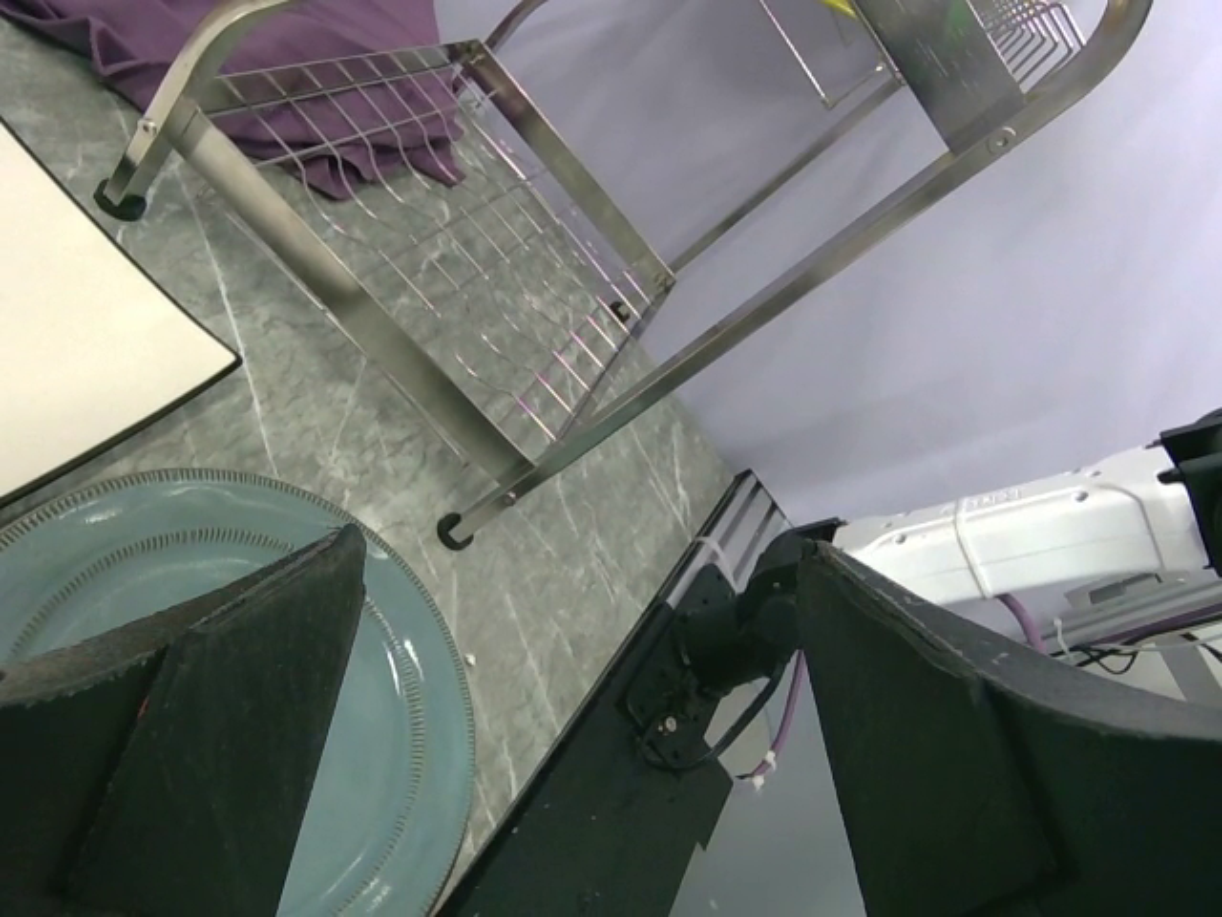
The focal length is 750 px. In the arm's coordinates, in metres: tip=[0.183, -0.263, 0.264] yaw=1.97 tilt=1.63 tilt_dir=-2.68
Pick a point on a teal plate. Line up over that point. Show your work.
Teal plate: at (125, 549)
Spot straight below the gripper: (128, 834)
Offset right in the image ≈ -0.053 m
Offset up in the image ≈ 0.088 m
Image right, in the arm's axes = (cos(yaw), sin(yaw)) = (cos(1.97), sin(1.97)) = (-0.389, 0.921)
Image up, in the arm's axes = (-sin(yaw), cos(yaw)) = (-0.921, -0.389)
Move = offset right × image right + offset up × image up = -0.053 × (-0.389, 0.921) + 0.088 × (-0.921, -0.389) = (-0.060, -0.083) m
Goal = tip + move = (0.183, -0.263) + (-0.060, -0.083) = (0.123, -0.346) m
Distance to move = √((-0.060)² + (-0.083)²) = 0.102 m
Lined up before moving (within 0.02 m)? 0.102 ≥ 0.02, so no
